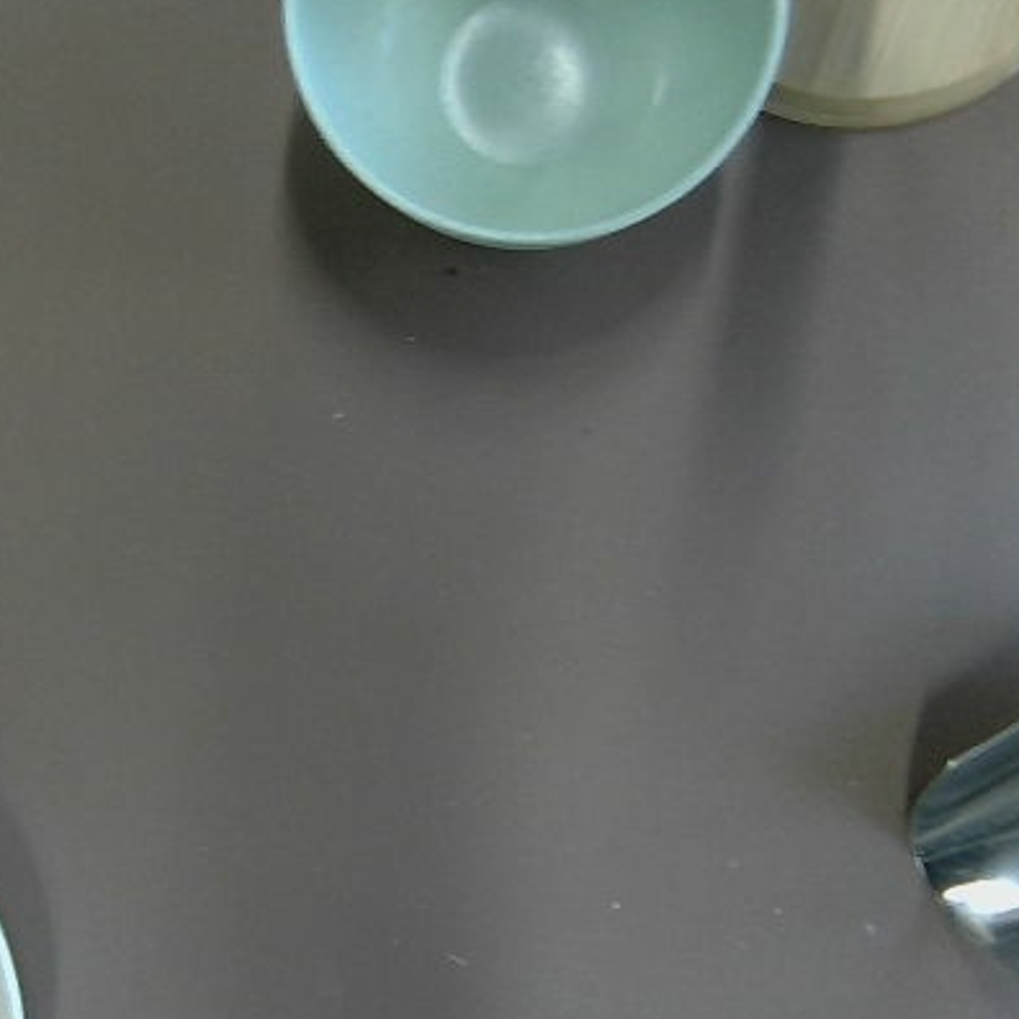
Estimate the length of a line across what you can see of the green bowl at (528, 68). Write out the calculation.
True span: about 12.9 cm
Edge pixels: (294, 73), (773, 73)
Span in pixels = 773 - 294 = 479 px
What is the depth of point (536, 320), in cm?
37.4
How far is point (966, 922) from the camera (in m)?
0.34
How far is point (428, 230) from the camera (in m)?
0.38
